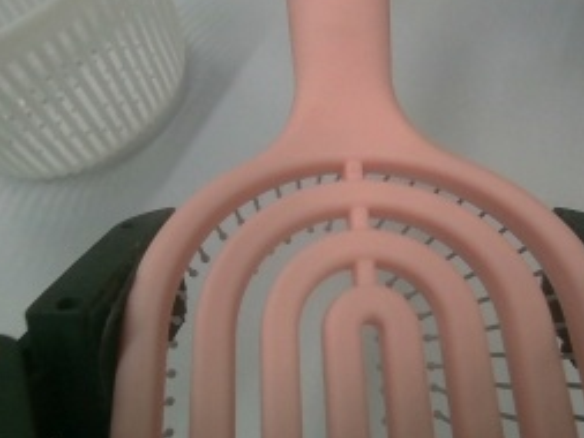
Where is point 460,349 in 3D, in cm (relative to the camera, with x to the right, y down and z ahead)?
(2.3, 1.8, 6.8)

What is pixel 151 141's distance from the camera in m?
0.26

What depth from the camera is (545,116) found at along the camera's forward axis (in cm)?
25.9

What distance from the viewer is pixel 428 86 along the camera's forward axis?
271 millimetres

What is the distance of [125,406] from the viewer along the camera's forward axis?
0.222 ft

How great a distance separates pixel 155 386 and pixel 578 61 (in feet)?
0.97

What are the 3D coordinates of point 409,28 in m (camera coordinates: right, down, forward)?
(0.070, -0.112, 0.290)

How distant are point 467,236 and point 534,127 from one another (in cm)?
21.4

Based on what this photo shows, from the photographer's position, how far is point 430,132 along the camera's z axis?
0.26 meters

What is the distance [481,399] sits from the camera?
0.07 m

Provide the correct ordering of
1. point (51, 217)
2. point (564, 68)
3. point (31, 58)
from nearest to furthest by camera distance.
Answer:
point (31, 58)
point (51, 217)
point (564, 68)

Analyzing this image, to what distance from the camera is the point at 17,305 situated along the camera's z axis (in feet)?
0.75

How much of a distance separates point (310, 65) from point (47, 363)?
6.1 centimetres

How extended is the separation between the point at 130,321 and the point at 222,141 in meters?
0.20

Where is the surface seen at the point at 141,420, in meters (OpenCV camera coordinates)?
(-0.020, 0.026, 0.067)

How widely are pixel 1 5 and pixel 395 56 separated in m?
0.21

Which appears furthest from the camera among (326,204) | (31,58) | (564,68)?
(564,68)

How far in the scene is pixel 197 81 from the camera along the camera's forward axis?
0.28m

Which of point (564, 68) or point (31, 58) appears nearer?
point (31, 58)

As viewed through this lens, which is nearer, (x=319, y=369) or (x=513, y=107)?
(x=319, y=369)

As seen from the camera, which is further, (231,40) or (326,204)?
(231,40)

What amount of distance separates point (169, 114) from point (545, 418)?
24.3cm

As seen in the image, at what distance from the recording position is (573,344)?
2.69 inches
